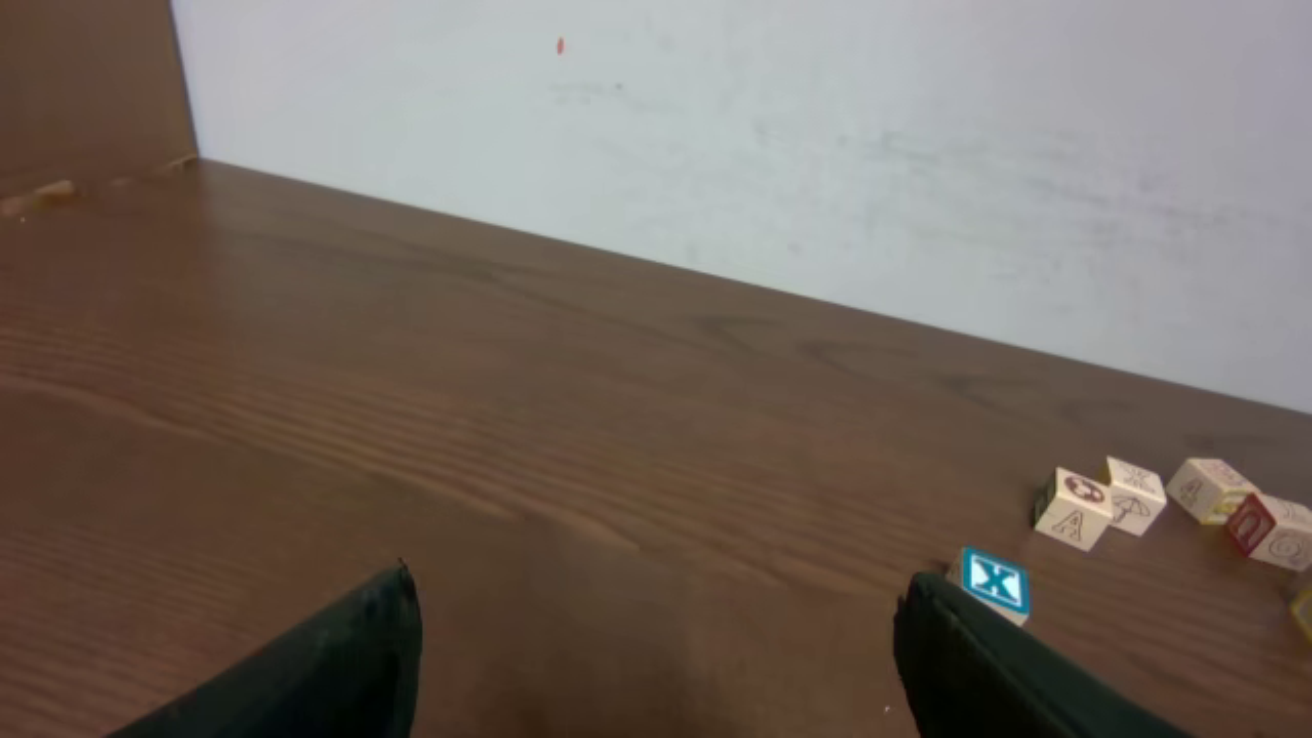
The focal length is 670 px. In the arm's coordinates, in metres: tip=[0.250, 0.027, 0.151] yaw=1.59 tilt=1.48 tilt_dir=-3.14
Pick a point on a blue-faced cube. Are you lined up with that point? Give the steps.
Blue-faced cube: pixel (993, 585)
Going straight down, the gripper lands: below the image
Gap right in the image: about 0.178 m
Gap up in the image: about 0.140 m
Image right, in the arm's axes = (cos(yaw), sin(yaw)) = (cos(1.59), sin(1.59)) = (-0.019, 1.000)
Image up, in the arm's axes = (-sin(yaw), cos(yaw)) = (-1.000, -0.019)
Move = gap right * image right + gap up * image up = 0.178 * (-0.019, 1.000) + 0.140 * (-1.000, -0.019) = (-0.143, 0.175) m
Target = tip + move = (0.250, 0.027) + (-0.143, 0.175) = (0.107, 0.202) m
Length of the move = sqrt((-0.143)^2 + 0.175^2) = 0.226 m
Lined up (within 0.02 m)? 0.226 >= 0.02, so no
